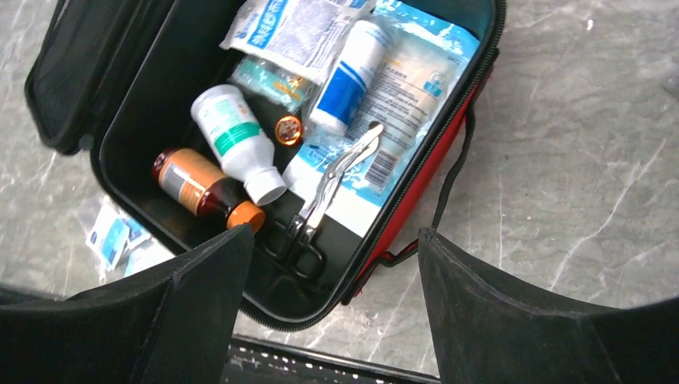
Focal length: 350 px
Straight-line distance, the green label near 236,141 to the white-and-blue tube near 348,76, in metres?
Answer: About 0.100 metres.
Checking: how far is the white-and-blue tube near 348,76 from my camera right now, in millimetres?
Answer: About 250 millimetres.
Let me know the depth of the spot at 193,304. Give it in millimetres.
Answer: About 95 millimetres.
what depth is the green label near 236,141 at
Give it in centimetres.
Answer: About 27.0 centimetres.
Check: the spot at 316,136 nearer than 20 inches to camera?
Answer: Yes.
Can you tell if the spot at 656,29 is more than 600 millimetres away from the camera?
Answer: No.
